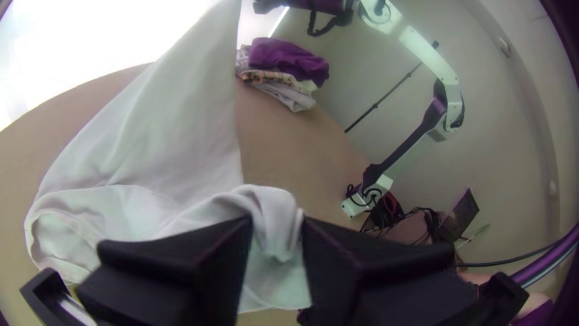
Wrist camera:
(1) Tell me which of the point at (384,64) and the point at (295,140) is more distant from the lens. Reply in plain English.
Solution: In terms of distance to the camera, between the point at (384,64) and the point at (295,140) the larger belongs to the point at (384,64).
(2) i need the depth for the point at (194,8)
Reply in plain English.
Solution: The camera is separated from the point at (194,8) by 58.0 centimeters.
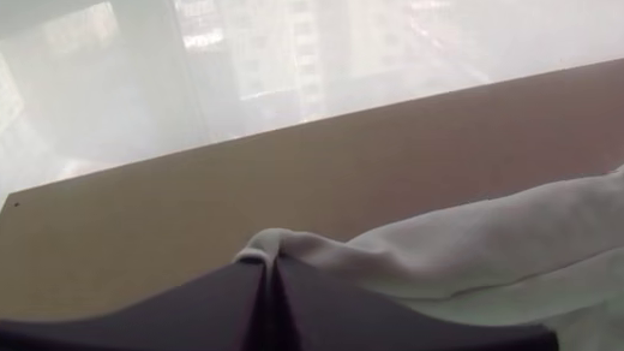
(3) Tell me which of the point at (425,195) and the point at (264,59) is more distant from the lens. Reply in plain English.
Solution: In terms of distance to the camera, between the point at (425,195) and the point at (264,59) the larger belongs to the point at (264,59).
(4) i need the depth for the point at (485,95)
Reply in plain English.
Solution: The camera is separated from the point at (485,95) by 42.9 centimeters.
